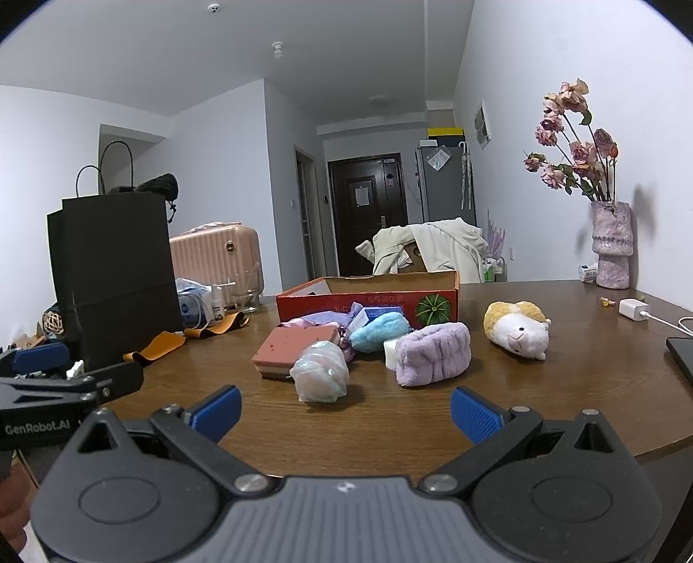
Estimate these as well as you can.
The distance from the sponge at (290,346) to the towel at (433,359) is 177 millimetres.
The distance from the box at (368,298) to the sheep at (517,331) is 244 millimetres.
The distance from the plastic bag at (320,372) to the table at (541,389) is 233 millimetres.
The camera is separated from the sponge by 402 millimetres.
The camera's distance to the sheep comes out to 353 millimetres.
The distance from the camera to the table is 289 millimetres.
